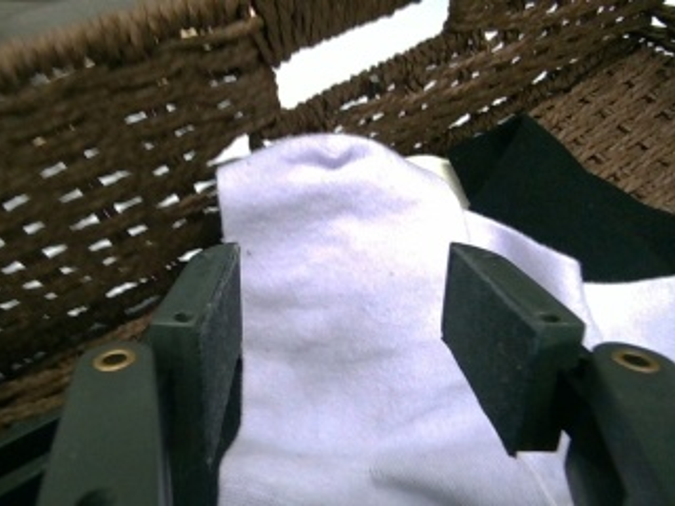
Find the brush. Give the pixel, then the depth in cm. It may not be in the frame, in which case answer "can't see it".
can't see it
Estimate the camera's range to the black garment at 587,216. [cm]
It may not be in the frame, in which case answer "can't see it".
16.6
